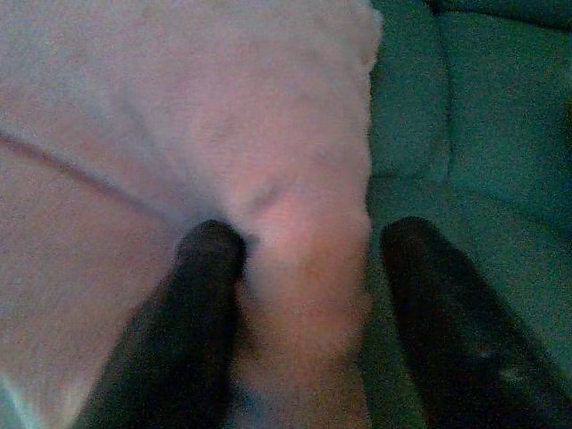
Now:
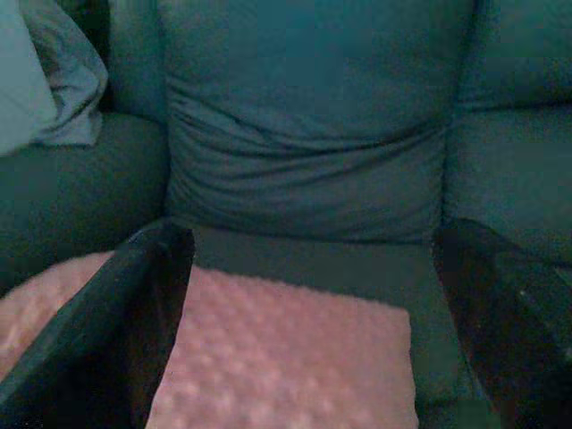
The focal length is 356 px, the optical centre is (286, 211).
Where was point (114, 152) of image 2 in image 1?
out of view
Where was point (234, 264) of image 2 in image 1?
out of view
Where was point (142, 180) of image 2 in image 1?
out of view
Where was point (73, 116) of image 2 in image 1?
out of view
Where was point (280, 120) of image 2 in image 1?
out of view
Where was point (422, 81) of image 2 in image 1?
out of view
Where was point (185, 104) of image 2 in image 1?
out of view
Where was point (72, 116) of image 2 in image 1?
out of view
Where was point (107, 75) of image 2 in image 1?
out of view
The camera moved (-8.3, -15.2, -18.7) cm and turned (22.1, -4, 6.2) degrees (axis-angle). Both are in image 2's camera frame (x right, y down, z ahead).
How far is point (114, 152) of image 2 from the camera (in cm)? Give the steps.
Same point in image 1: out of view, so can't triangulate
Depth ≈ 58.5 cm
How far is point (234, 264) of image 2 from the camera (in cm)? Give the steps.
Same point in image 1: out of view, so can't triangulate
Depth ≈ 52.2 cm
